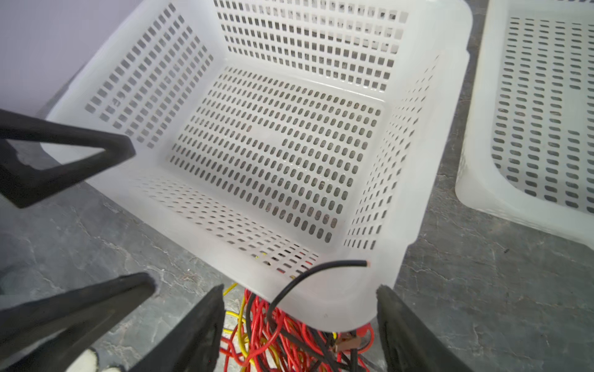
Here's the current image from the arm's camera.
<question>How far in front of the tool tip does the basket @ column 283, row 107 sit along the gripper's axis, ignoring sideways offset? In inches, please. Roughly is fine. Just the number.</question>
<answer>9</answer>
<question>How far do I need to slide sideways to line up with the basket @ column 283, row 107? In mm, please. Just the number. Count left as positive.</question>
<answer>19</answer>
